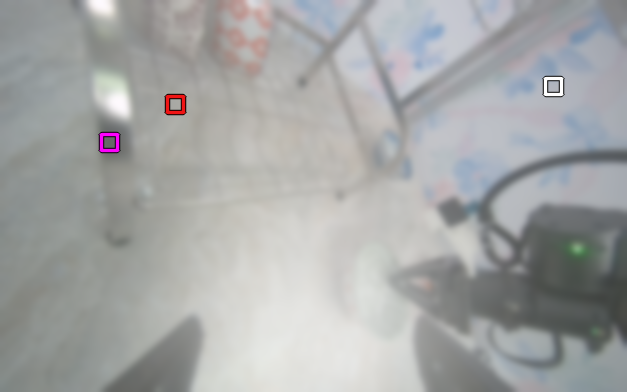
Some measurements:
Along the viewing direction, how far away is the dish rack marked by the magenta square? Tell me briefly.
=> About 9.2 centimetres from the camera.
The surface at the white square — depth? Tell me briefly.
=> Roughly 56.5 centimetres from the viewpoint.
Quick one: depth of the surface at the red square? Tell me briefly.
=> The camera is 25.4 centimetres from the surface at the red square.
